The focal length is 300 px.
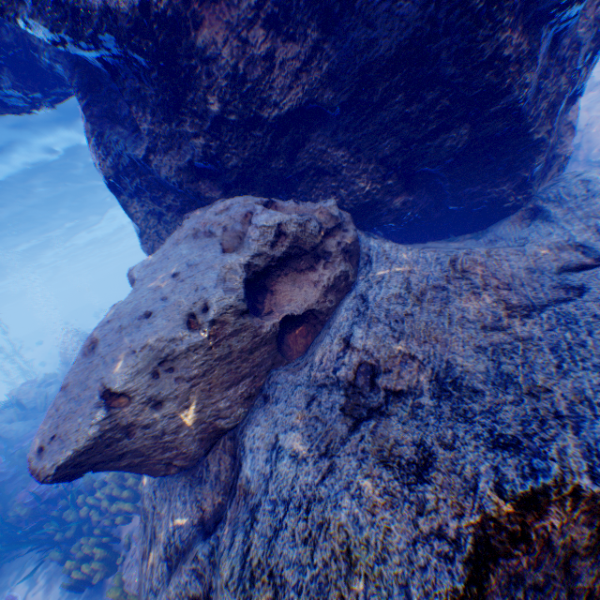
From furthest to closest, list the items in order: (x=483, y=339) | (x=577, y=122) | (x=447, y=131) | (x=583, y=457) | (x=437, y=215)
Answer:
(x=577, y=122), (x=437, y=215), (x=447, y=131), (x=483, y=339), (x=583, y=457)

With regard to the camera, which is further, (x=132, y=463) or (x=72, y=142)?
(x=72, y=142)

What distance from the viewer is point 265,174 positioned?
4066 mm

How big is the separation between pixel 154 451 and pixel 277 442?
55.9 inches

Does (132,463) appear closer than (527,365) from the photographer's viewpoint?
No

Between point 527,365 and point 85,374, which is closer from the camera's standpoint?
point 527,365

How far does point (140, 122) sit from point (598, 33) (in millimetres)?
5072

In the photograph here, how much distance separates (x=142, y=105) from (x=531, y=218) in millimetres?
5079

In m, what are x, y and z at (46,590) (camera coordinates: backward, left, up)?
(-5.96, 5.04, -5.76)

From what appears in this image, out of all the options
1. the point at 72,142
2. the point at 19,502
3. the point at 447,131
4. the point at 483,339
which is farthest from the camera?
the point at 72,142

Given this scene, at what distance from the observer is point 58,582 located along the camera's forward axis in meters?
6.00

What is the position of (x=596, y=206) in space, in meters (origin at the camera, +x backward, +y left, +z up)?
(-3.58, -3.54, 1.11)

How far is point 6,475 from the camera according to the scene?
8242 millimetres

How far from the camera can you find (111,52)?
281 centimetres

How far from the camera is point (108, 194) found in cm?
2400

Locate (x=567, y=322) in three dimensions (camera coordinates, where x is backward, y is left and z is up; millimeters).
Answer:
(-2406, -2147, -177)

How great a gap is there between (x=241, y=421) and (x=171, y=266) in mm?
1915

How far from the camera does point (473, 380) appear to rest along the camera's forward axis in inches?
88.2

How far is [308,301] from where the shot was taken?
3.60 m

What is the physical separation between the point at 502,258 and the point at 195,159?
3.85 metres

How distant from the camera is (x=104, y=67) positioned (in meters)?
3.04

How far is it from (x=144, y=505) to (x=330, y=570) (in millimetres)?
2831

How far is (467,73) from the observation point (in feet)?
9.53
